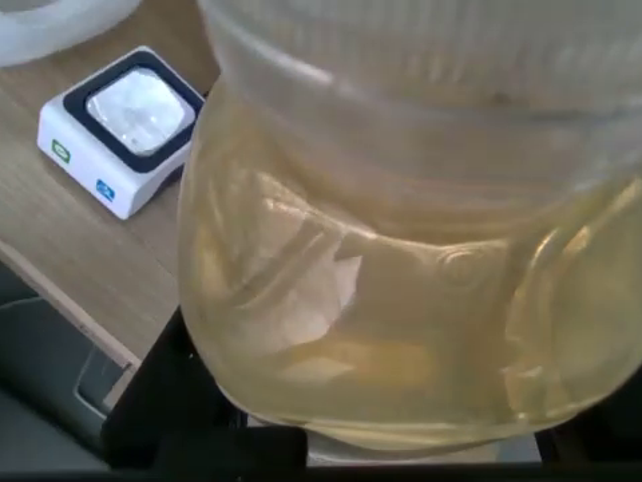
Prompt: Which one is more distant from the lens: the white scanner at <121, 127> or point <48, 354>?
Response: Of the white scanner at <121, 127> and point <48, 354>, the one sitting further away is point <48, 354>.

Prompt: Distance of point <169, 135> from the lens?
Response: Along the camera's viewing axis, point <169, 135> is 0.361 m out.

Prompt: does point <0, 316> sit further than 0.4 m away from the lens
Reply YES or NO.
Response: YES

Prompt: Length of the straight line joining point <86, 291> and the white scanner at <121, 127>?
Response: From point <86, 291> to the white scanner at <121, 127> it is 0.132 m.

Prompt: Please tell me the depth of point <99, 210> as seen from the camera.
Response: The distance from the camera to point <99, 210> is 0.375 m.

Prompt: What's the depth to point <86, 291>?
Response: The camera is separated from point <86, 291> by 0.349 m.

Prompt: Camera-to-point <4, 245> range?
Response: Point <4, 245> appears at a camera distance of 0.336 m.

